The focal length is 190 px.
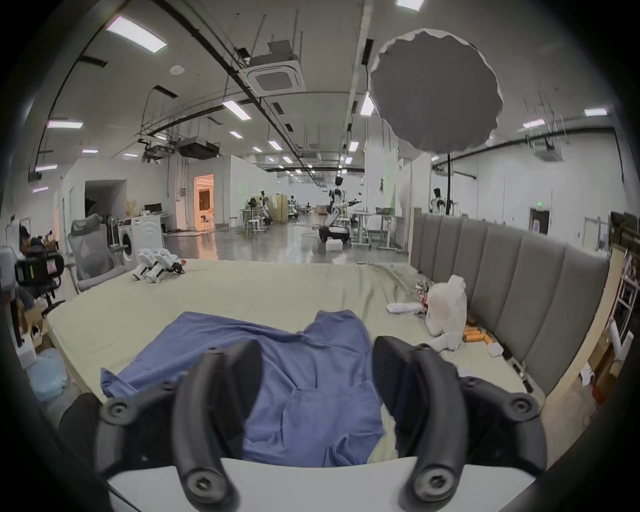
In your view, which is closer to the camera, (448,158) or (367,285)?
(367,285)

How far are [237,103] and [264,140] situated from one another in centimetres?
378.6

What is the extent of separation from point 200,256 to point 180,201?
15.574ft

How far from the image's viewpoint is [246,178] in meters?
6.989

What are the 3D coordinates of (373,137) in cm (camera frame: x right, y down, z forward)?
(174.4, -393.3, 532.3)

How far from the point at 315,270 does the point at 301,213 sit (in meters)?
6.421

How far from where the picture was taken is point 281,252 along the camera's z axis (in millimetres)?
3603

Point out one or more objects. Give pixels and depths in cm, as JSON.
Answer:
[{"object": "plush toy", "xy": [444, 311], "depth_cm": 48.1}]

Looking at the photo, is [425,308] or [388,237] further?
[388,237]

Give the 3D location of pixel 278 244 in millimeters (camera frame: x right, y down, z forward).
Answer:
(-965, -275, 4261)

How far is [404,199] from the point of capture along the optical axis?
3532 mm

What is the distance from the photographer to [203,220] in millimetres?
6638

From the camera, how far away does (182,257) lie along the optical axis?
316.8 cm

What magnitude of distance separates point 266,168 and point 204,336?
315.56 inches

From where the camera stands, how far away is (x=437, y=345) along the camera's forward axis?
43.0 cm

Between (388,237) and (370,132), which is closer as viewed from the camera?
(388,237)

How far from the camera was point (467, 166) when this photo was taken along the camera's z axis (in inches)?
249.20

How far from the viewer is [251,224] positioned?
6156mm
